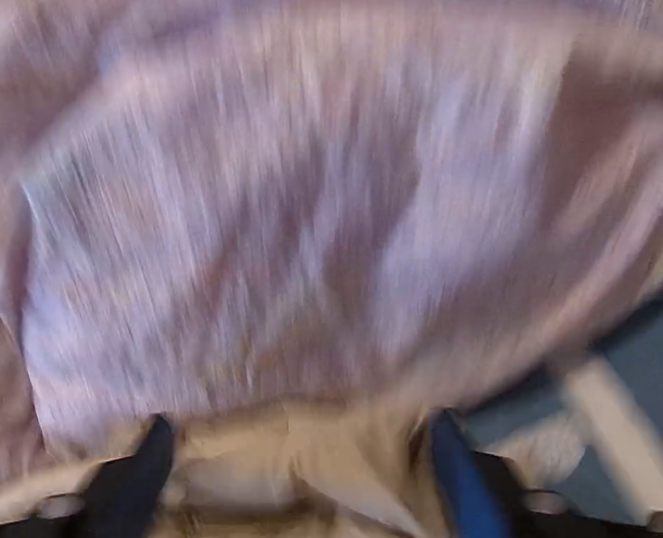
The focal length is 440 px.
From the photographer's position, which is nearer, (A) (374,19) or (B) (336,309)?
(A) (374,19)

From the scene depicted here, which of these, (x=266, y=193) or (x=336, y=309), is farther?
(x=336, y=309)

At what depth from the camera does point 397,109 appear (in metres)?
0.167

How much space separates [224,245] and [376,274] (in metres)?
0.069

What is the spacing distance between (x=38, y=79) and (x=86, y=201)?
3.17 inches

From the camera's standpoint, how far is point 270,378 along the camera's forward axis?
0.222 m

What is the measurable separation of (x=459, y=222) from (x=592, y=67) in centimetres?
10.4

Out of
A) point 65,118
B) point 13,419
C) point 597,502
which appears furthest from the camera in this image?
point 13,419

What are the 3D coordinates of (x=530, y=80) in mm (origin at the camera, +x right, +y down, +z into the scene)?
(81, -77, 154)

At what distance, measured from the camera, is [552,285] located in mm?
200

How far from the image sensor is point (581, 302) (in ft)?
0.654

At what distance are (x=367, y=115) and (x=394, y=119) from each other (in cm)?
1.1

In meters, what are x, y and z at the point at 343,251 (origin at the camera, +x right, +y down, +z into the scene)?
(0.005, -0.008, 0.191)

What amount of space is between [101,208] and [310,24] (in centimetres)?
12.6

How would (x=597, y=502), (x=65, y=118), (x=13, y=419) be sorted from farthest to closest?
(x=13, y=419) > (x=65, y=118) > (x=597, y=502)

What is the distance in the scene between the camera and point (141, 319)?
0.680 feet

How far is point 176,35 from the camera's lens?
179mm

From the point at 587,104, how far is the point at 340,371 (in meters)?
0.185

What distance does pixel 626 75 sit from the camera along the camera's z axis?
18.2 centimetres

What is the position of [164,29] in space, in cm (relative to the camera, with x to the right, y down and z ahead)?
(-7.8, -11.8, 17.9)

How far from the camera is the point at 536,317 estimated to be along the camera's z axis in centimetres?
20.3

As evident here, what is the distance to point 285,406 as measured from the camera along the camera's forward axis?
230mm
